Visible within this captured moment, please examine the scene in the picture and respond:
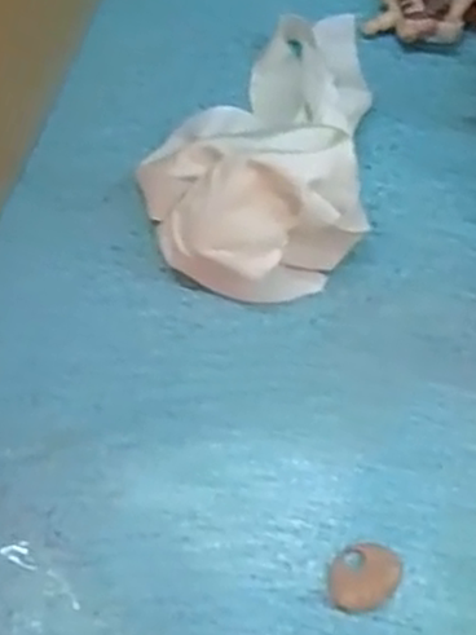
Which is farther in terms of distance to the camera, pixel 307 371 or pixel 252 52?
pixel 252 52

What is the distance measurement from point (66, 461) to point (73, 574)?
3.8cm

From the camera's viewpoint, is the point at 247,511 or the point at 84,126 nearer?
the point at 247,511

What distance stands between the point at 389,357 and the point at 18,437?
0.454 feet

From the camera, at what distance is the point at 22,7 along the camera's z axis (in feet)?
1.10

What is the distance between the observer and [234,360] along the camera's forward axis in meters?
0.35

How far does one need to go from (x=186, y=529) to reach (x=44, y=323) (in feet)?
0.31

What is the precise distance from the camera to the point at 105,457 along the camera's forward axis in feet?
1.10

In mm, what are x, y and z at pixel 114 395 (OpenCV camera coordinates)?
(-45, 28, 344)

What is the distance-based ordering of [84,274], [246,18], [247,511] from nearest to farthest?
[247,511] → [84,274] → [246,18]

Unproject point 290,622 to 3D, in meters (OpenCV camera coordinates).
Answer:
(0.018, 0.100, 0.315)

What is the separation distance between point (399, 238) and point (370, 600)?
5.32 inches

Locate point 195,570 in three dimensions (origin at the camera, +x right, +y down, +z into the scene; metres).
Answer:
(-0.014, 0.085, 0.321)

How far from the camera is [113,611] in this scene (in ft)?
1.05

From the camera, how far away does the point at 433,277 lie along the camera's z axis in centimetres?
35.5

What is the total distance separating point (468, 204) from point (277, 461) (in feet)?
0.42

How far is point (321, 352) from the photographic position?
13.68 inches

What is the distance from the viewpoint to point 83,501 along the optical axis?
13.03 inches

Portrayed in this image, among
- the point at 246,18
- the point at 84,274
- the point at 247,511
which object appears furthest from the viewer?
the point at 246,18

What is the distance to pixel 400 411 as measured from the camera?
33.7cm

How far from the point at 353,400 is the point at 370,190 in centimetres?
8.8

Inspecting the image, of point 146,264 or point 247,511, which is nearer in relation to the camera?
point 247,511

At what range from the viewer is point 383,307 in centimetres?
35.2
